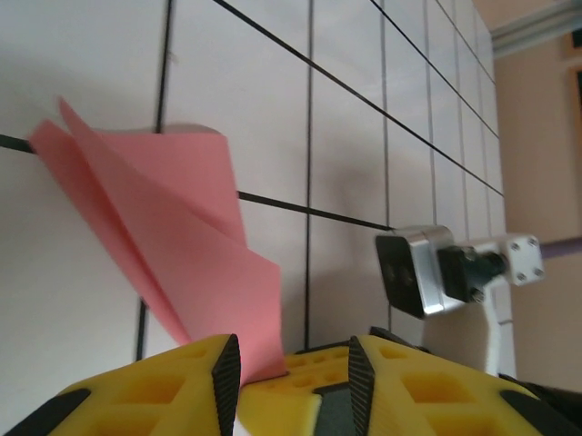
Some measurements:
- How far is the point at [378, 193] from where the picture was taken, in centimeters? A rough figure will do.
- 29cm
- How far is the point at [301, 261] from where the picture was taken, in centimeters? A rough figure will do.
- 21cm
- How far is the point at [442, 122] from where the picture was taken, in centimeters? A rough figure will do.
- 41cm
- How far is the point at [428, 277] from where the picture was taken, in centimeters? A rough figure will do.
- 16cm
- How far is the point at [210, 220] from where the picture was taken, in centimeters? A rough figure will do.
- 17cm
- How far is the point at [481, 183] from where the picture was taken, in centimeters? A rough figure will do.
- 51cm
